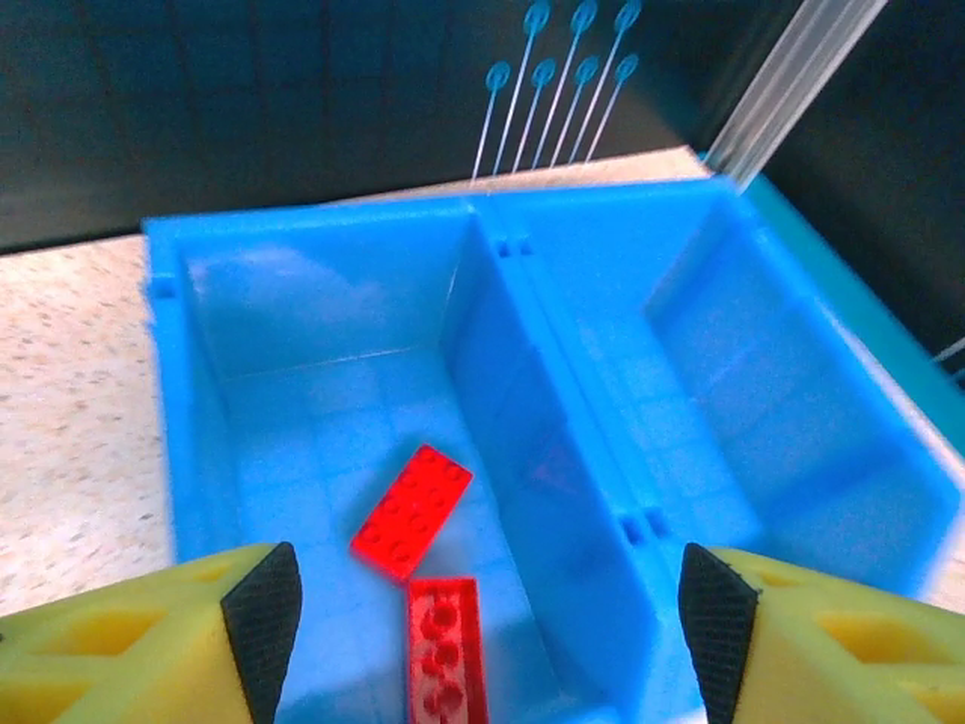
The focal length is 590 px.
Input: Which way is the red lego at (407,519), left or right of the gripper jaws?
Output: left
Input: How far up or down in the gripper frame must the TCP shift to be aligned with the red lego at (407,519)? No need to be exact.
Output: down 5in
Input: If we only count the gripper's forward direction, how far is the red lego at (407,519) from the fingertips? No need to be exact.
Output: about 6in
